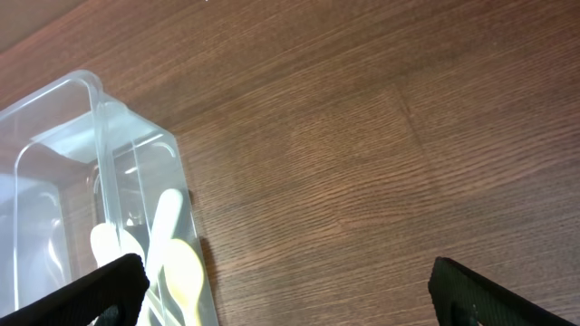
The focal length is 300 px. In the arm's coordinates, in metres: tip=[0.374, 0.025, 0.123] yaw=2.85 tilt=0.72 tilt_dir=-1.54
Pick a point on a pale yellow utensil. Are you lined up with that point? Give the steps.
Pale yellow utensil: at (182, 263)
Going straight down, the gripper lands at: (335, 251)
Offset right in the picture: about -0.122 m
Offset up in the picture: about -0.012 m
Picture right, in the arm's axes = (cos(yaw), sin(yaw)) = (cos(2.85), sin(2.85)) = (-0.958, 0.287)
Picture up, in the arm's axes = (-sin(yaw), cos(yaw)) = (-0.287, -0.958)
Move = offset right * picture right + offset up * picture up = -0.122 * (-0.958, 0.287) + (-0.012) * (-0.287, -0.958) = (0.120, -0.024) m
New position = tip + move = (0.374, 0.025) + (0.120, -0.024) = (0.494, 0.001) m
Length of the move = sqrt(0.120^2 + (-0.024)^2) = 0.122 m
Lined up (within 0.02 m)? 0.122 >= 0.02, so no
